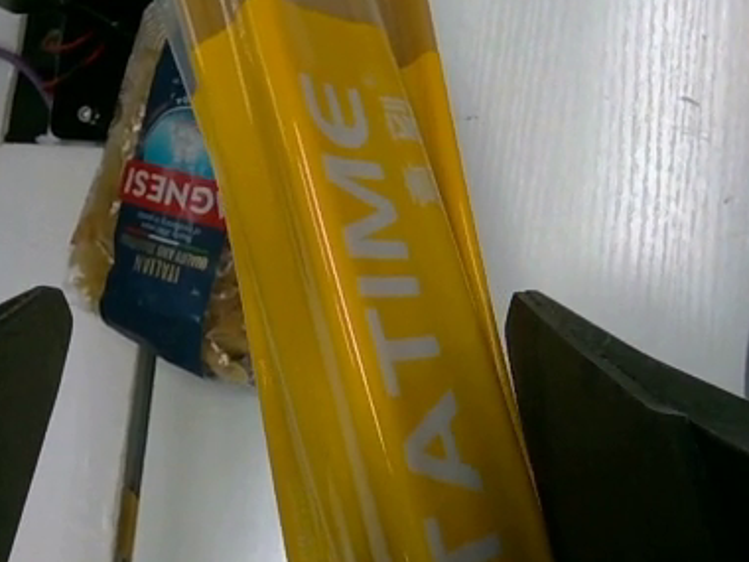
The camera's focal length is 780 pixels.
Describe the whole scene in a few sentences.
A long, shiny yellow package with white lettering is held up close to the camera, with dark gripper fingers at either side. Behind it, a clear bag of pasta with a dark blue and red label lies on a white surface. Some dark equipment with wires is partly visible in the top left corner.

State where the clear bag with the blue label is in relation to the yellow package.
The clear bag is to the left of the yellow package and partly behind it.

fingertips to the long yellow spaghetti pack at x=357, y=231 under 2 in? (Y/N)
Y

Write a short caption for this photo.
A yellow package between dark gripper fingers, with a bag of pasta on a white surface behind it.

